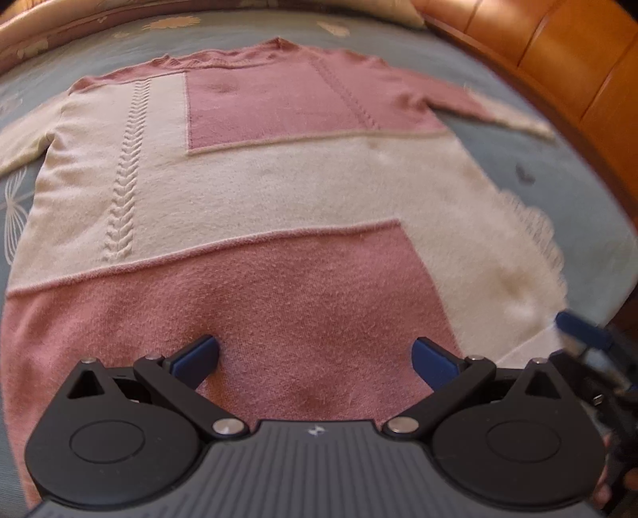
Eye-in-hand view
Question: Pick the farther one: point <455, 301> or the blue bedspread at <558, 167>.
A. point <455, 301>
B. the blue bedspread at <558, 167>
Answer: B

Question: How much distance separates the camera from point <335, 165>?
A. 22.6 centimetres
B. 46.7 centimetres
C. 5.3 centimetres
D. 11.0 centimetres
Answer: A

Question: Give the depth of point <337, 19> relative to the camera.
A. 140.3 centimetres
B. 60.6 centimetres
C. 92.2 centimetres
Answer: B

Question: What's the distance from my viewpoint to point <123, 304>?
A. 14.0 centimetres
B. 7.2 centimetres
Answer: A

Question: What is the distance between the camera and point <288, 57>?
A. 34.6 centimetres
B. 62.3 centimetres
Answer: A

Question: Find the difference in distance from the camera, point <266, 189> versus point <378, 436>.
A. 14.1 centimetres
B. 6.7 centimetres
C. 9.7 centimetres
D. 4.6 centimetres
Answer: A

